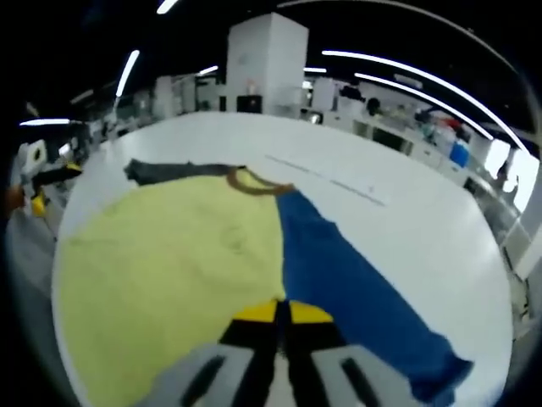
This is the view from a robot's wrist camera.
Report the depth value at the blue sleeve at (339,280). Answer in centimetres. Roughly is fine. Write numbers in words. seventeen centimetres
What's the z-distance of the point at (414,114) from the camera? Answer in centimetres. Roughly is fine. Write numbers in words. three hundred fifty-seven centimetres
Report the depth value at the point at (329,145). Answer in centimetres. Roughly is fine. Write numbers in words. fifty-six centimetres
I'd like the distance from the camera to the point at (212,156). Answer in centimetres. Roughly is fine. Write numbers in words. forty-two centimetres
